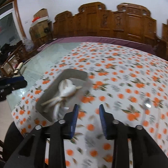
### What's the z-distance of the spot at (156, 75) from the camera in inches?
Roughly 11.1in.

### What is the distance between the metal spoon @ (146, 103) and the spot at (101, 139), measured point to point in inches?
Approximately 7.8in.

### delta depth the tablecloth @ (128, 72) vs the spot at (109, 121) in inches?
9.7in behind.

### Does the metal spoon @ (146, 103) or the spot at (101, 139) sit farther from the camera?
The metal spoon @ (146, 103) is the farther one.

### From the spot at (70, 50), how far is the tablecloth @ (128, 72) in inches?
Best guess: 18.3in.

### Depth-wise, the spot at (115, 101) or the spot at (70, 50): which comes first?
Pretty sure it's the spot at (115, 101).

